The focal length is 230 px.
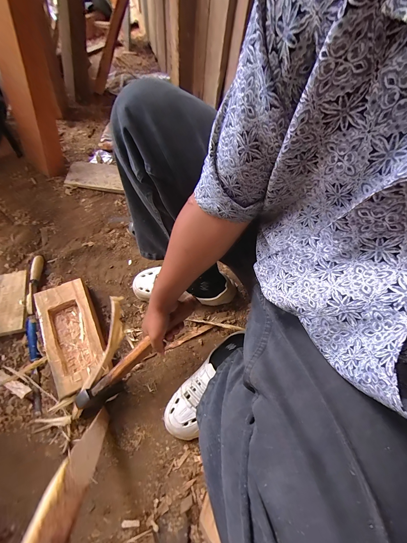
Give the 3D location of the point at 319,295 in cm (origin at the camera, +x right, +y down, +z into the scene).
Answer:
(12.2, 2.5, 24.4)

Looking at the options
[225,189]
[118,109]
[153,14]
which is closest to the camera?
[225,189]

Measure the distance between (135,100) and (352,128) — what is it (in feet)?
1.00

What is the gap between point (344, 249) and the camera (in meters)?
0.23

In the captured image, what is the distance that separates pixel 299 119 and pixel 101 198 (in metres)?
0.80

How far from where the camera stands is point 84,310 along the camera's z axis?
0.62 m

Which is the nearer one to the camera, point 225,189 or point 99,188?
point 225,189

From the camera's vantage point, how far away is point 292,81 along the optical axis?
0.18 meters

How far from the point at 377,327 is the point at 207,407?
329 mm

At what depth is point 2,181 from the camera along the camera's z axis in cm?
86.1

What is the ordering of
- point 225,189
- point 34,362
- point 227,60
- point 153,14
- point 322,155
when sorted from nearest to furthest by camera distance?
point 322,155, point 225,189, point 227,60, point 34,362, point 153,14

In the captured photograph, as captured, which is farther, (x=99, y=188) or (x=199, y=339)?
(x=99, y=188)

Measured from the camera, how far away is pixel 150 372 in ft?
1.98

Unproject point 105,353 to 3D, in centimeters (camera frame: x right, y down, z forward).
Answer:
(-21.1, 17.6, 49.9)

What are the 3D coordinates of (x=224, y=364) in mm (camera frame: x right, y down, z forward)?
(44, 192, 481)

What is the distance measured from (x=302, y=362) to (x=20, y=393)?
0.64 m

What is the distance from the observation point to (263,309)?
0.36 metres

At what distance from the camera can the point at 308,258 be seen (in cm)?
26.9

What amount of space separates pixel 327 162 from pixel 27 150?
57.35 inches

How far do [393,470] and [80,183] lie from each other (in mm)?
1003

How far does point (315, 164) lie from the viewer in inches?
8.70

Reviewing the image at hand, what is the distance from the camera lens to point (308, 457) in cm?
19.1
